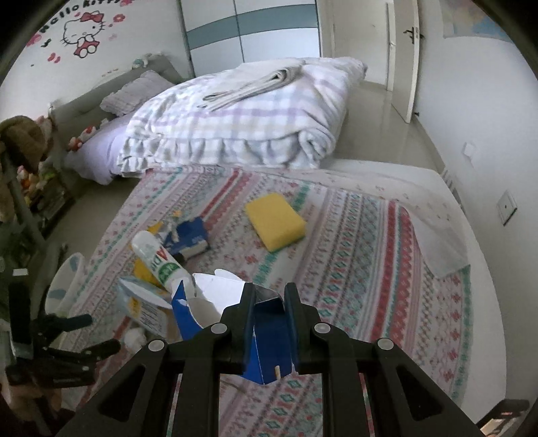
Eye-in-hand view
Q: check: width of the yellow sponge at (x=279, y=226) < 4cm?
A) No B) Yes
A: A
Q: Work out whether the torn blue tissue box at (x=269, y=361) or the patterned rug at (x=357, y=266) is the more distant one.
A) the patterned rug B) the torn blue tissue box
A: A
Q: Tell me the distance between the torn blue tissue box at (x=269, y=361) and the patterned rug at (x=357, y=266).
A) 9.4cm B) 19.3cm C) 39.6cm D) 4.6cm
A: B
